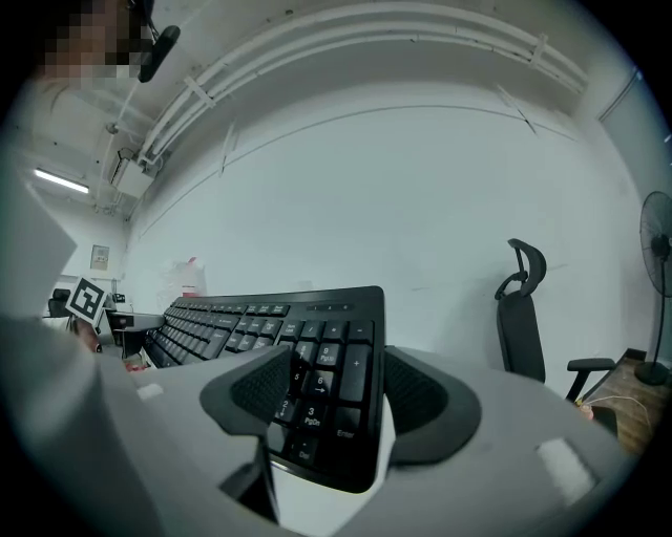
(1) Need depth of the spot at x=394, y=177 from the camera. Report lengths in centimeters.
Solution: 68.0 cm
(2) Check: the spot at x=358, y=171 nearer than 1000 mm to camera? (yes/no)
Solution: yes
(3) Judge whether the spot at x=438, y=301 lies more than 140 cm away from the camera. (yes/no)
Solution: no
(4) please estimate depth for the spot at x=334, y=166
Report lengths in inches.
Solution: 30.4 in
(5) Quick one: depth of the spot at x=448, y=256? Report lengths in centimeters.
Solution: 58.2 cm
